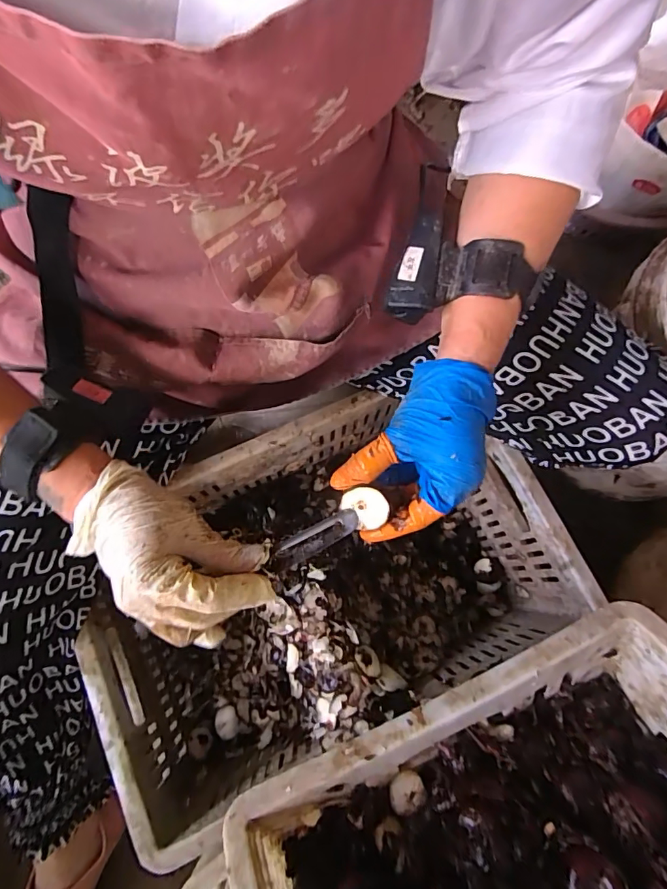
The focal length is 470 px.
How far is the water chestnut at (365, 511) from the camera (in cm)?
32.6
